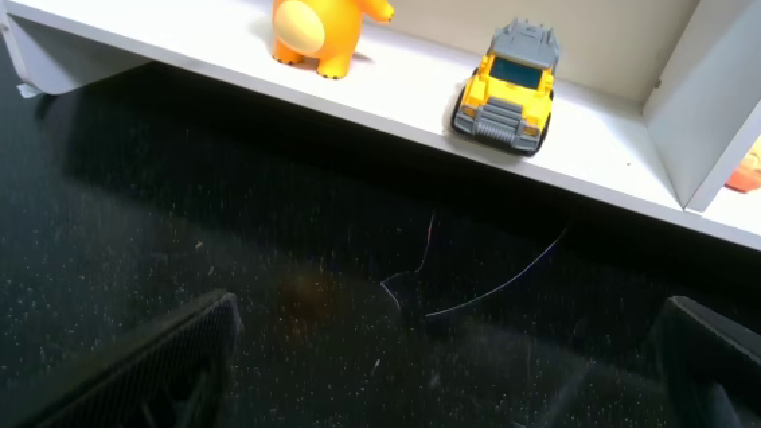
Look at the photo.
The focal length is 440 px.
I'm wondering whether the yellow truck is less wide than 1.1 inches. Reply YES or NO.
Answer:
NO
